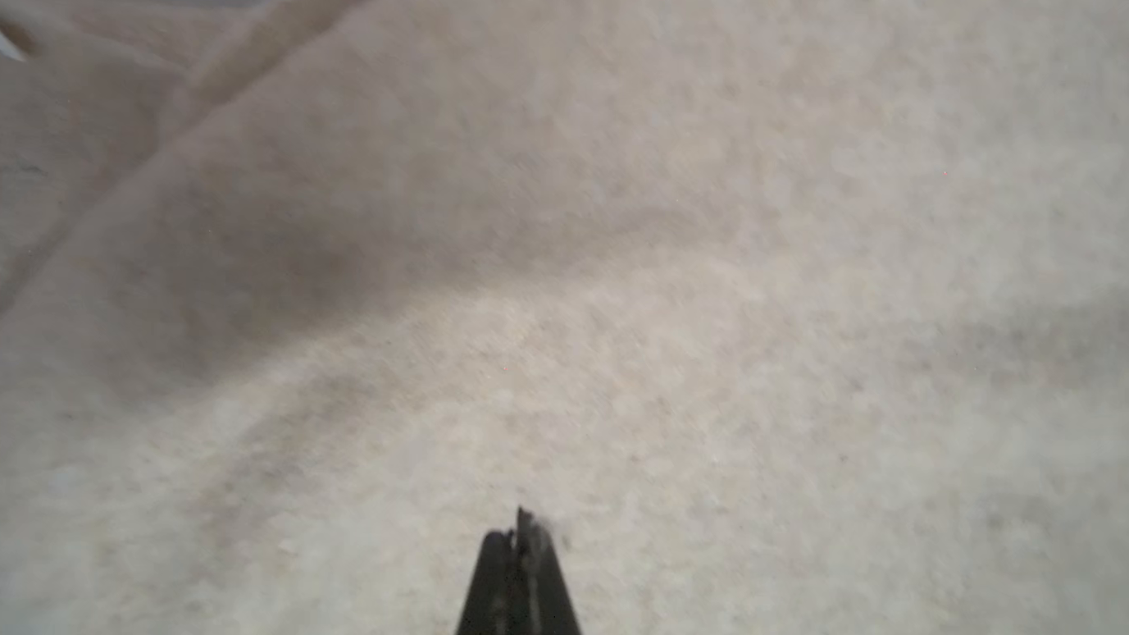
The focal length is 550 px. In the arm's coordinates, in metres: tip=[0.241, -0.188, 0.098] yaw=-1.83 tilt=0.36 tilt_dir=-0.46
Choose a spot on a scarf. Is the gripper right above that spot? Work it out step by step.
Scarf: pixel (750, 184)
Going straight down, the gripper lands at: (493, 390)
Offset right in the picture ≈ 0.077 m
Offset up in the picture ≈ 0.058 m
Picture right, in the arm's axes = (cos(yaw), sin(yaw)) = (cos(-1.83), sin(-1.83)) = (-0.256, -0.967)
Picture up, in the arm's axes = (-sin(yaw), cos(yaw)) = (0.967, -0.256)
Move = offset right * picture right + offset up * picture up = 0.077 * (-0.256, -0.967) + 0.058 * (0.967, -0.256) = (0.036, -0.089) m
Target = tip + move = (0.241, -0.188) + (0.036, -0.089) = (0.277, -0.277) m
Length of the move = sqrt(0.036^2 + (-0.089)^2) = 0.096 m
Lined up (within 0.02 m)? 0.096 >= 0.02, so no
